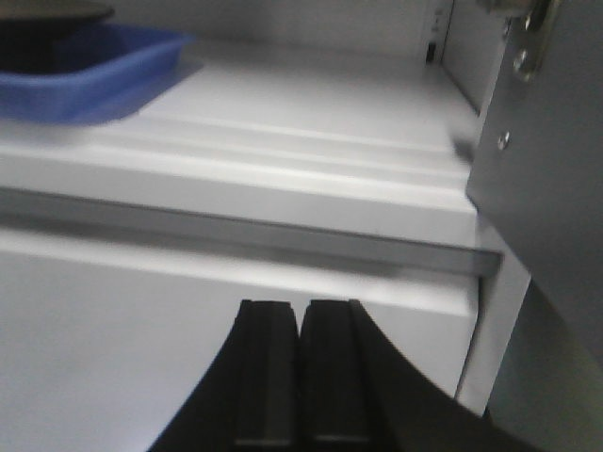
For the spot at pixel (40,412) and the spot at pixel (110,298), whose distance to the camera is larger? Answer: spot at pixel (40,412)
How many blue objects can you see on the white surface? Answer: One
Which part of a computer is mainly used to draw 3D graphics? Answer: The graphics card (GPU)
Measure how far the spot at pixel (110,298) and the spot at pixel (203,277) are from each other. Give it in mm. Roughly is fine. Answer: 67
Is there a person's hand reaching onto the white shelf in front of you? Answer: No, there is no hand in view.
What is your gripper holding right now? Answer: Nothing
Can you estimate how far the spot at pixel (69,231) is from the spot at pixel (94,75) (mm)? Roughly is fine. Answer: 107
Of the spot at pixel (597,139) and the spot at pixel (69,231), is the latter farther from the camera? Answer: yes
